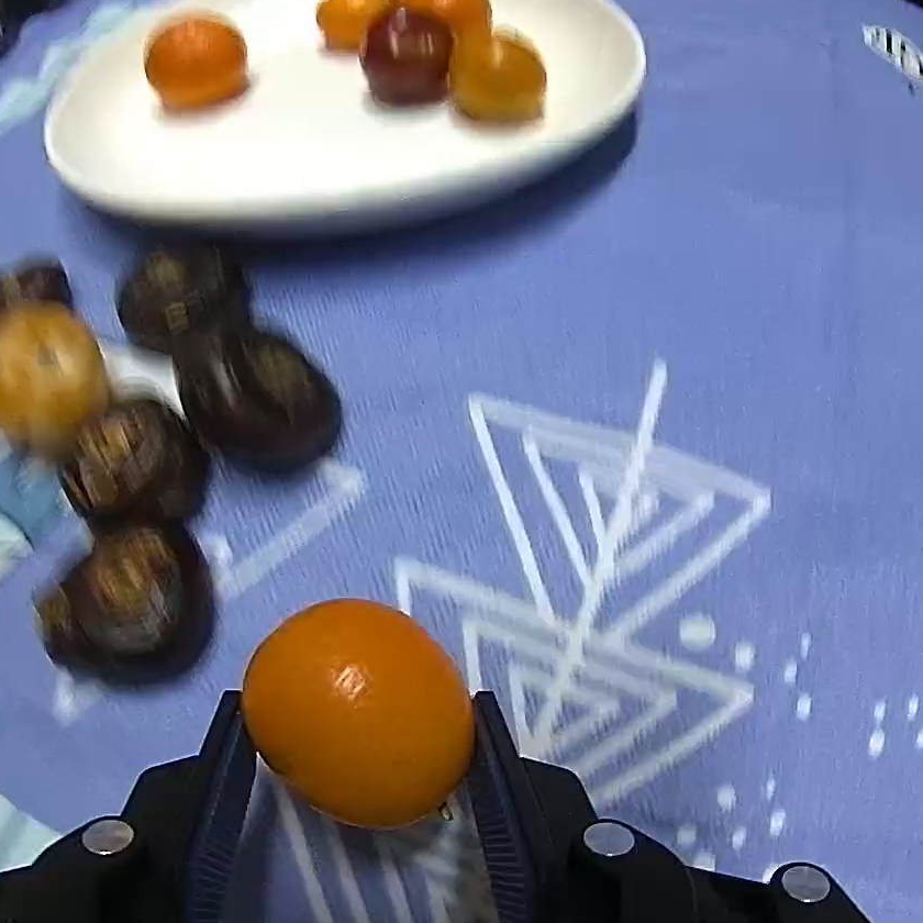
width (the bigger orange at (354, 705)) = 3.9 centimeters
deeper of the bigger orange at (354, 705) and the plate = the plate
